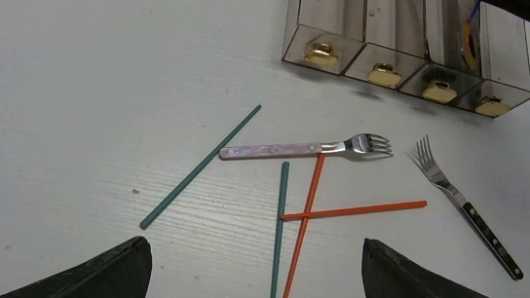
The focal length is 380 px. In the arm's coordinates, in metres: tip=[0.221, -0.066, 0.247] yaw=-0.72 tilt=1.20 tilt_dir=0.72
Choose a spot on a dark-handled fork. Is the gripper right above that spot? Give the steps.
Dark-handled fork: at (466, 205)
Where the gripper would land: (191, 290)
Offset right in the image ≈ 0.324 m
Offset up in the image ≈ 0.106 m
Image right, in the arm's axes = (cos(yaw), sin(yaw)) = (cos(-0.72), sin(-0.72)) = (0.752, -0.659)
Image up, in the arm's axes = (-sin(yaw), cos(yaw)) = (0.659, 0.752)
Move = offset right × image right + offset up × image up = 0.324 × (0.752, -0.659) + 0.106 × (0.659, 0.752) = (0.314, -0.134) m
Goal = tip + move = (0.221, -0.066) + (0.314, -0.134) = (0.535, -0.200) m
Distance to move = √(0.314² + (-0.134)²) = 0.341 m
Lined up (within 0.02 m)? 0.341 ≥ 0.02, so no
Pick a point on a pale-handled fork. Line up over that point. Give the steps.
Pale-handled fork: at (295, 149)
Where the gripper would land: (191, 290)
Offset right in the image ≈ 0.105 m
Offset up in the image ≈ 0.156 m
Image right, in the arm's axes = (cos(yaw), sin(yaw)) = (cos(-0.72), sin(-0.72)) = (0.752, -0.659)
Image up, in the arm's axes = (-sin(yaw), cos(yaw)) = (0.659, 0.752)
Move = offset right × image right + offset up × image up = 0.105 × (0.752, -0.659) + 0.156 × (0.659, 0.752) = (0.182, 0.048) m
Goal = tip + move = (0.221, -0.066) + (0.182, 0.048) = (0.403, -0.018) m
Distance to move = √(0.182² + 0.048²) = 0.188 m
Lined up to begin with (within 0.02 m)? 0.188 ≥ 0.02, so no
